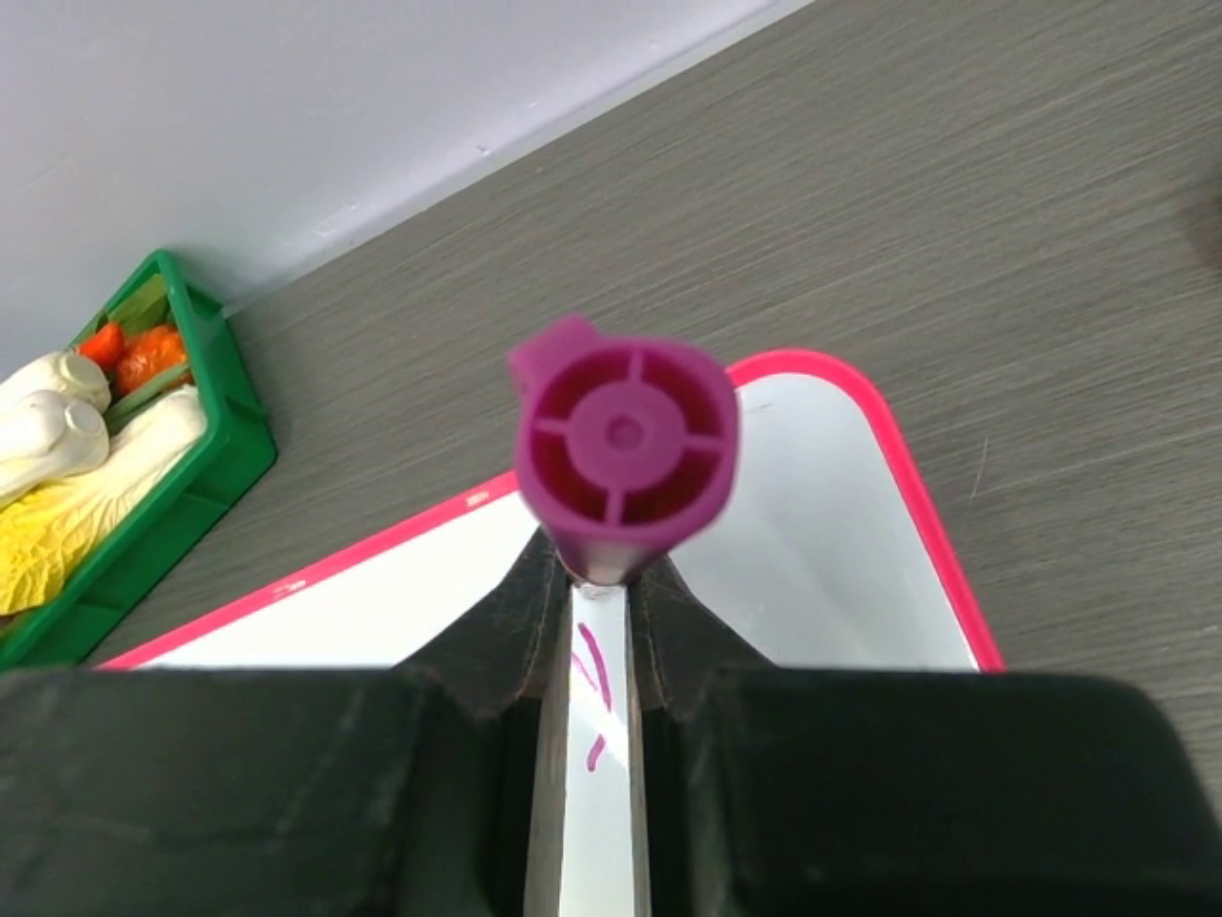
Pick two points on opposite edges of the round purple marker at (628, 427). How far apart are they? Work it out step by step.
Actual size ~ 1.8 cm
Opposite edges: (523, 494), (722, 369)
Apparent size = sqrt((722 - 523)**2 + (494 - 369)**2) = 235 px
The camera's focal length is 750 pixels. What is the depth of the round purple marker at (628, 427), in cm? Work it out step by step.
Distance from the camera = focal length * actual size / apparent size = 750 * 1.8 / 235 = 5.7 cm
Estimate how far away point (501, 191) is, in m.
0.528
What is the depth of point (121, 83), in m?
0.492
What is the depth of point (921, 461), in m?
0.331
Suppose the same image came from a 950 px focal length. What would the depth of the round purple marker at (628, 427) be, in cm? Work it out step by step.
Distance from the camera = focal length * actual size / apparent size = 950 * 1.8 / 235 = 7.3 cm
